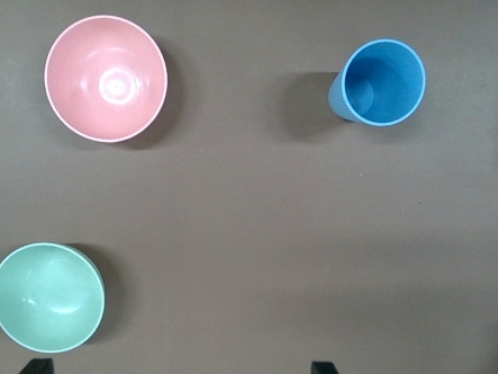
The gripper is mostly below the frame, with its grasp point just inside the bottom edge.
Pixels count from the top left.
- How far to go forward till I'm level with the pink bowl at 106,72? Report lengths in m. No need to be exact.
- 0.37 meters
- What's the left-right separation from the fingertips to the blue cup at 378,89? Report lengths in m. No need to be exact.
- Right by 0.21 meters
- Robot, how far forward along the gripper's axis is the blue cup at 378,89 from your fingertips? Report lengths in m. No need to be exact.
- 0.36 meters
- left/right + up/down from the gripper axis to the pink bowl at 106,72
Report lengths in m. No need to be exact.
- Left by 0.11 meters, up by 0.18 meters
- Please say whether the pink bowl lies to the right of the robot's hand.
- Nope
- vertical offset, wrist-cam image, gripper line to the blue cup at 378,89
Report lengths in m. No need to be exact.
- Up by 0.16 meters
